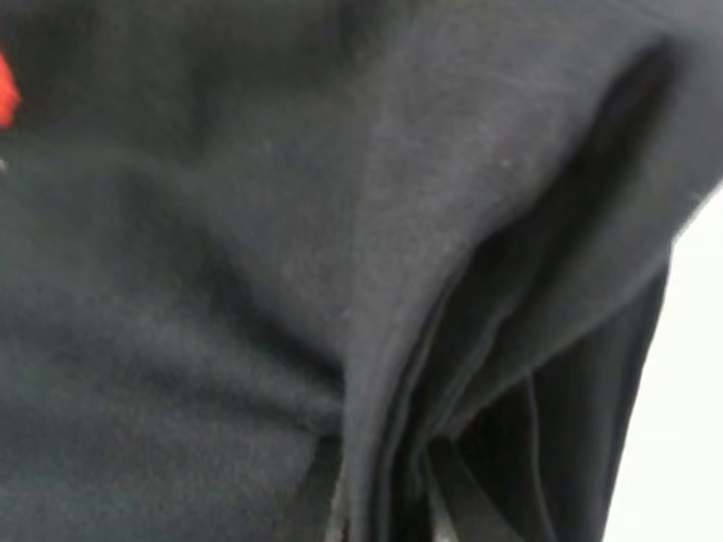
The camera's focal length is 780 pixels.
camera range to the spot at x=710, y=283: 163 mm
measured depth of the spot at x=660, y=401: 166 mm
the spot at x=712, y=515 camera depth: 171 mm
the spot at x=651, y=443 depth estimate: 167 mm
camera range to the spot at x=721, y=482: 169 mm
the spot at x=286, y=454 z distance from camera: 149 mm
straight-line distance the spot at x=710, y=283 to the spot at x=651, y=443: 36 mm
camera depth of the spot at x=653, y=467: 168 mm
